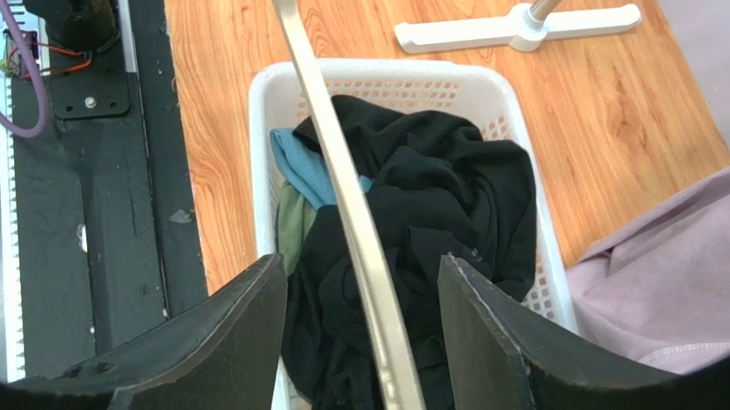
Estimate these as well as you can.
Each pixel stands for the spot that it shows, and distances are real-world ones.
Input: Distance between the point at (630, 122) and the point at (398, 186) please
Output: 44.0 centimeters
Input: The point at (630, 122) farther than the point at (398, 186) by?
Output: 27.8 centimeters
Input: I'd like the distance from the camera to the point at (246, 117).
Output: 57.6 centimeters
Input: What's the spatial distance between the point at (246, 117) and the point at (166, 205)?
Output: 12.6 centimeters
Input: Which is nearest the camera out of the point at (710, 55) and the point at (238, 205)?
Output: the point at (238, 205)
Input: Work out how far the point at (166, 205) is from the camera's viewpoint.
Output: 53.6 centimeters
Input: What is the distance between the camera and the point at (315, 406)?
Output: 41.9 centimeters
